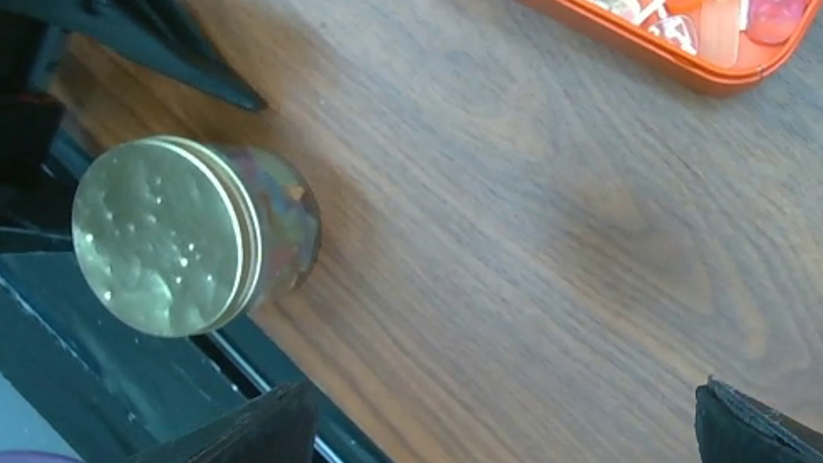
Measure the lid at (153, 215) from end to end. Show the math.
Actual size ≈ 8.1 cm
Edges: (139, 142), (177, 336)
Size in the image = √((177 - 139)² + (336 - 142)²) = 198 px
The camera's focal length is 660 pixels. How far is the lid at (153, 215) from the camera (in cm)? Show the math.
Depth = focal length · actual size / size in the image = 660 · 8.1 / 198 = 27.0 cm
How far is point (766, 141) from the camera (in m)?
0.27
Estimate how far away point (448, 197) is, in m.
0.31
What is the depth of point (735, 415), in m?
0.12
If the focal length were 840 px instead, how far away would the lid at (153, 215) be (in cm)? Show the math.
Depth = focal length · actual size / size in the image = 840 · 8.1 / 198 = 34.4 cm
